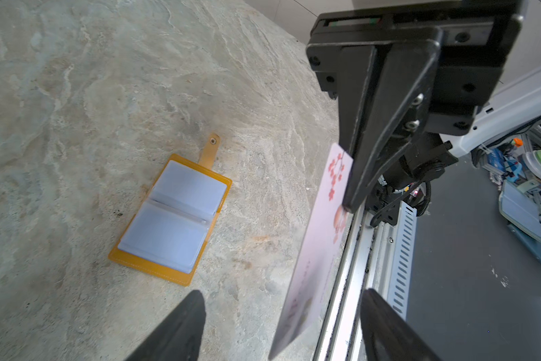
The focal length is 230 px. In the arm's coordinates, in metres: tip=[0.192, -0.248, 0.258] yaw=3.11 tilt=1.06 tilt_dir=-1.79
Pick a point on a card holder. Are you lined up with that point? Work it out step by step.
Card holder: pixel (175, 217)
Where the gripper would land, going straight down: (279, 302)
Gap right in the picture ≈ -0.074 m
Gap up in the picture ≈ 0.114 m
Picture right, in the arm's axes = (cos(yaw), sin(yaw)) = (cos(3.11), sin(3.11)) = (-1.000, 0.032)
Picture up, in the arm's axes = (-sin(yaw), cos(yaw)) = (-0.032, -1.000)
Move = gap right * picture right + gap up * picture up = -0.074 * (-1.000, 0.032) + 0.114 * (-0.032, -1.000) = (0.070, -0.116) m
Target = tip + move = (0.192, -0.248) + (0.070, -0.116) = (0.262, -0.364) m
Distance to move = sqrt(0.070^2 + (-0.116)^2) = 0.135 m
Lined up (within 0.02 m)? 0.135 >= 0.02, so no
